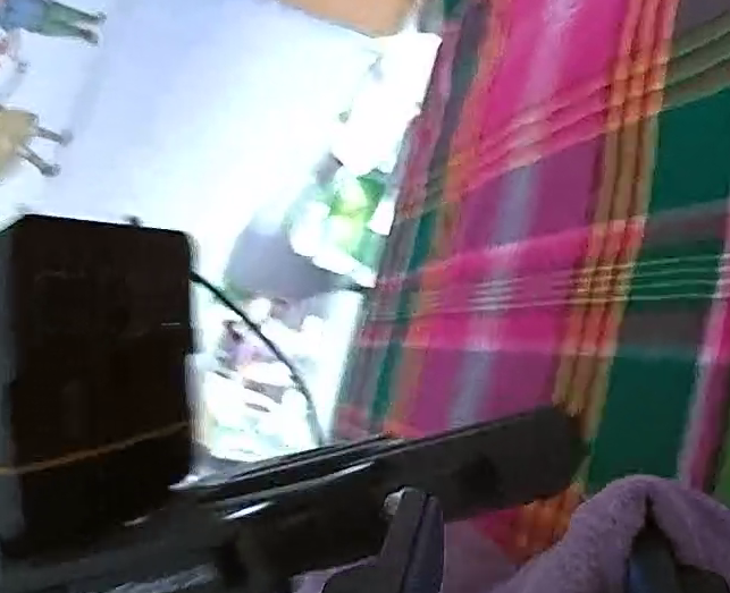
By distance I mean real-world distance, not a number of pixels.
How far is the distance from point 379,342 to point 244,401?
93.5 centimetres

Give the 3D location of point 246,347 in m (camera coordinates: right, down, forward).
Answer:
(-0.221, 0.092, 1.290)

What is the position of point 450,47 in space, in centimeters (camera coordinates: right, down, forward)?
(5.0, -16.2, 43.5)

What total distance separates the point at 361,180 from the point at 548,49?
72.9cm

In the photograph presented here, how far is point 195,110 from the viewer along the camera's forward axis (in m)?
1.441

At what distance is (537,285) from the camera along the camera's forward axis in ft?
0.776

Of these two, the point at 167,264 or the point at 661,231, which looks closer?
the point at 661,231

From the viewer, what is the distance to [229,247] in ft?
4.791

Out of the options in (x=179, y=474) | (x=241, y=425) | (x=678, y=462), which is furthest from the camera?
(x=241, y=425)

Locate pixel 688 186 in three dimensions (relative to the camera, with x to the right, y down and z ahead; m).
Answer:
(0.085, -0.030, 0.171)

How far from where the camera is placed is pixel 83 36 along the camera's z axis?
1.370 metres

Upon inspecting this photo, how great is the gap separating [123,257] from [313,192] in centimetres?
90.2

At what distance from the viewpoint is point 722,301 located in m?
0.147

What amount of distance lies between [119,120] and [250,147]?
29.4cm

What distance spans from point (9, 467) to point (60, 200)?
135.4 centimetres

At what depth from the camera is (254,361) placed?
50.66 inches

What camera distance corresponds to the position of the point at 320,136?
1510 millimetres

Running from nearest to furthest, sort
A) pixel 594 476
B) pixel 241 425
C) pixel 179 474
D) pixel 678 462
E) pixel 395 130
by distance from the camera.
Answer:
1. pixel 678 462
2. pixel 594 476
3. pixel 179 474
4. pixel 395 130
5. pixel 241 425

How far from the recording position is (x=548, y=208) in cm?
24.5

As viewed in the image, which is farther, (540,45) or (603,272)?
(540,45)

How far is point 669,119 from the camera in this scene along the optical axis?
187 millimetres

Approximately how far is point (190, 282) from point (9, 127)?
137.9cm
